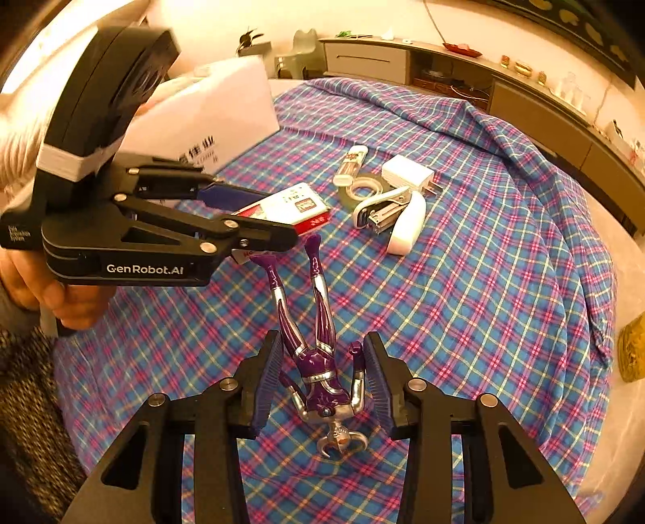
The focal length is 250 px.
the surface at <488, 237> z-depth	19.5 cm
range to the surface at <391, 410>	6.7 cm
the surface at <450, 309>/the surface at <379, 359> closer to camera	the surface at <379, 359>
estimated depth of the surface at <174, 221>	9.5 cm
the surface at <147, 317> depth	19.6 cm
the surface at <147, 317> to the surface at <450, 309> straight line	26.8 cm
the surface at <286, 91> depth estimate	41.6 cm
